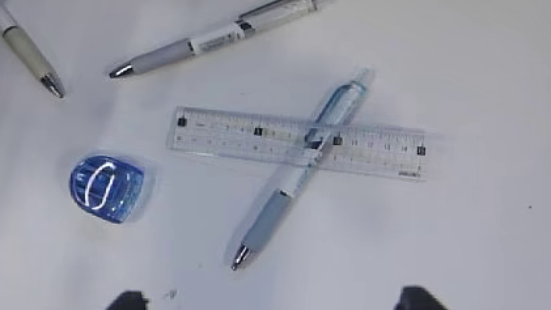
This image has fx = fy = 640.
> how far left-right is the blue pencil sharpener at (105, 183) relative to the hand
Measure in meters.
left by 0.091
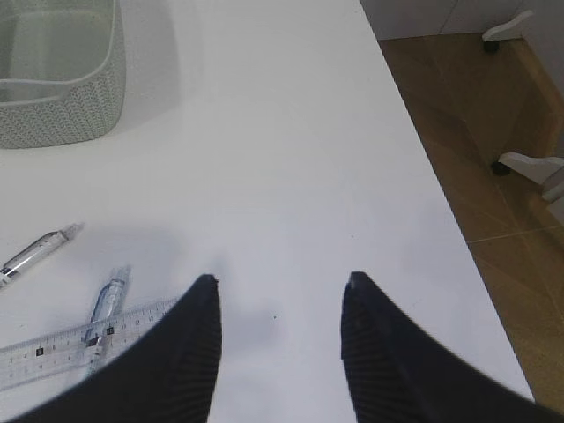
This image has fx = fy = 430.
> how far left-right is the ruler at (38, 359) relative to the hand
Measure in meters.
left by 0.170
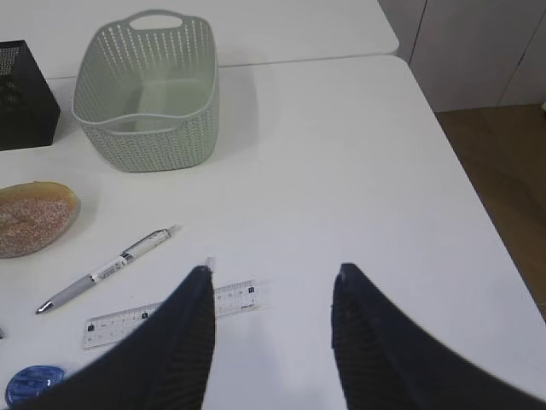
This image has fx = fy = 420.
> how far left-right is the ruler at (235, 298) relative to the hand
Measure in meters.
left by 0.029
